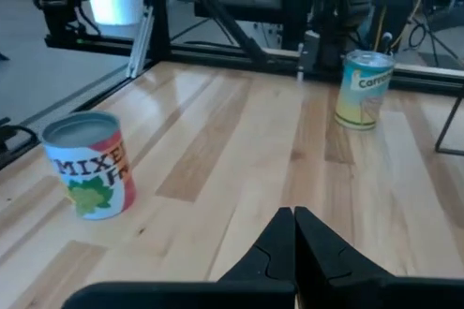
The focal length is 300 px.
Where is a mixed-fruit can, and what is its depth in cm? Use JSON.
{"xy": [93, 165], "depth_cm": 25.6}
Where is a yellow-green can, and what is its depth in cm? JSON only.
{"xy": [365, 89], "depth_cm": 42.2}
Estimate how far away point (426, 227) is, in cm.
30.9
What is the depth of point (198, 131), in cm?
43.4
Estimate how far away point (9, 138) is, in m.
0.360
